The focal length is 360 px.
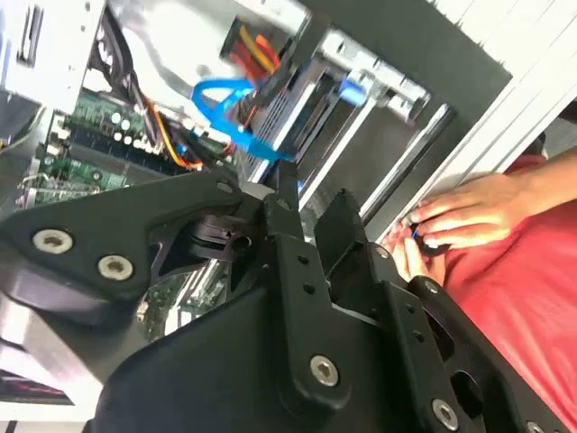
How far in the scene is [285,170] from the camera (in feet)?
0.47

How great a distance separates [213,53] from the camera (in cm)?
33.7

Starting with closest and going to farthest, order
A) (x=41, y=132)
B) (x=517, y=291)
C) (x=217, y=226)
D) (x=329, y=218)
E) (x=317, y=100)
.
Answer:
(x=217, y=226) → (x=329, y=218) → (x=317, y=100) → (x=41, y=132) → (x=517, y=291)

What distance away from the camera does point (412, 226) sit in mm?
514

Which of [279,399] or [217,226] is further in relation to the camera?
[217,226]

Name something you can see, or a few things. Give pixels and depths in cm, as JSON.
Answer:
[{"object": "motherboard", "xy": [100, 134], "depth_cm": 33.7}]

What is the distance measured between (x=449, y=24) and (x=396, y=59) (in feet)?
0.11

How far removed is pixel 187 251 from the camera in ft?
0.34

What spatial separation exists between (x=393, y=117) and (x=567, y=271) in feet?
1.46

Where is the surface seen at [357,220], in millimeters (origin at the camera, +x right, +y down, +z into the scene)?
(27, 2, 139)

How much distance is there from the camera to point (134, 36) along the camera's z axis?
314mm

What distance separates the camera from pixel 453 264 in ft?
2.24

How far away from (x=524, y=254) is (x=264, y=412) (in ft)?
2.18

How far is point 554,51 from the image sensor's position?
1.353 feet

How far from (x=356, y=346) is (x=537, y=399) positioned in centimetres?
4.8

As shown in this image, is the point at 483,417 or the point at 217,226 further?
the point at 217,226

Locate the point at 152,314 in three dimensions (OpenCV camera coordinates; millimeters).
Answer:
(-172, 127, 456)

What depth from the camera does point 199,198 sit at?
9.9 centimetres
